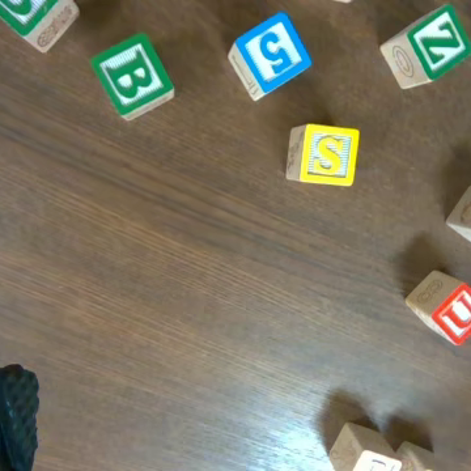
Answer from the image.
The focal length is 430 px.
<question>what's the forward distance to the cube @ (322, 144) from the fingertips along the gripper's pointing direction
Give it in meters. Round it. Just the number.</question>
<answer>0.15</answer>
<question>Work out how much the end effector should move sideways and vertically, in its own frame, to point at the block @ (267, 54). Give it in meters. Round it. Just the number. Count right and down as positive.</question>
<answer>(0.01, -0.06)</answer>
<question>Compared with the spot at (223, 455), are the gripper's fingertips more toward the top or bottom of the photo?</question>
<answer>top</answer>
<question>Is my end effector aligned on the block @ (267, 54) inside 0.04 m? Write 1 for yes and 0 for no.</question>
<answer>0</answer>
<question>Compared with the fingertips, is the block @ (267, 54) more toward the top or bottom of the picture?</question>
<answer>top</answer>
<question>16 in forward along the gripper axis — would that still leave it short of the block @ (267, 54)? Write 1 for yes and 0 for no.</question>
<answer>0</answer>
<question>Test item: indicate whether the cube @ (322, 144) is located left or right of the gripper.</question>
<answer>right</answer>
